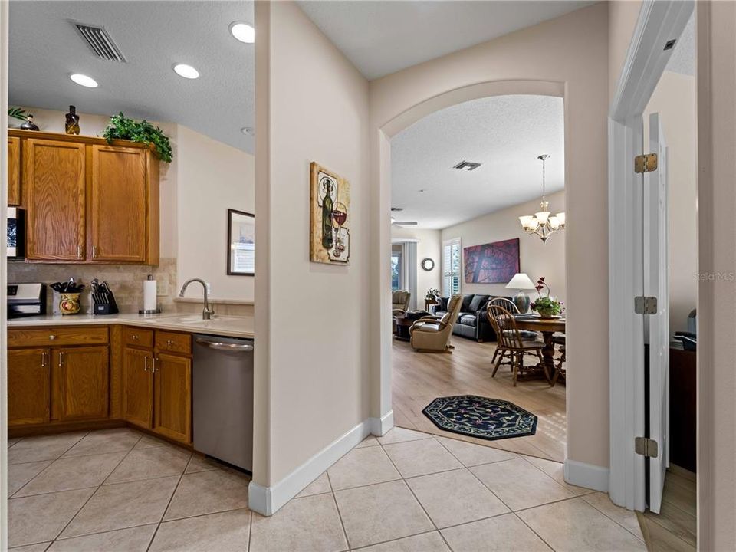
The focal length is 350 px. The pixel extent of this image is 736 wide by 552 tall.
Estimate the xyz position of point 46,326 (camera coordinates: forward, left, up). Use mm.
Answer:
(2629, 2419, -383)

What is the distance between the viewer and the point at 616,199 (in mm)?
1836

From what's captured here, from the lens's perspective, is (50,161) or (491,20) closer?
(491,20)

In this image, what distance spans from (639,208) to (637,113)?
0.49 m

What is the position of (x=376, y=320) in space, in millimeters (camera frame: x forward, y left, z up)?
(2727, -63, -344)

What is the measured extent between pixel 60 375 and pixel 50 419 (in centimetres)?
34

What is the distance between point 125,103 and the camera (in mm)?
3156

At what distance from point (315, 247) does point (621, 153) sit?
68.1 inches

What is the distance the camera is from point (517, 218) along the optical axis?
729cm

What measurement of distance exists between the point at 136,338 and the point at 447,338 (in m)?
4.42

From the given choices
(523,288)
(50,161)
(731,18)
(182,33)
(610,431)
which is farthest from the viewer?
(523,288)

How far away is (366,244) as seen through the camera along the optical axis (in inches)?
108

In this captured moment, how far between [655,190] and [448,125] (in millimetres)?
2339

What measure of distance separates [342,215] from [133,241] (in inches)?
85.8

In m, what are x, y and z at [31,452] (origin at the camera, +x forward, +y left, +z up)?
(2.40, 2.32, -1.22)

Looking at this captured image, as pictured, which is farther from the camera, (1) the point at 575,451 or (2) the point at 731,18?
(1) the point at 575,451

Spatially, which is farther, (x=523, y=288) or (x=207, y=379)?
(x=523, y=288)

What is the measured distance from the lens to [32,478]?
208 cm

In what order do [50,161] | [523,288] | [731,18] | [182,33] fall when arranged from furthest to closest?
[523,288]
[50,161]
[182,33]
[731,18]

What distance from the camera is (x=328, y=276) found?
2.27 m

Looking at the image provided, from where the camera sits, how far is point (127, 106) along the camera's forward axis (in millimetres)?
3195

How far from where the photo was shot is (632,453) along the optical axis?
1781mm

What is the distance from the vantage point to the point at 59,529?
5.39 feet
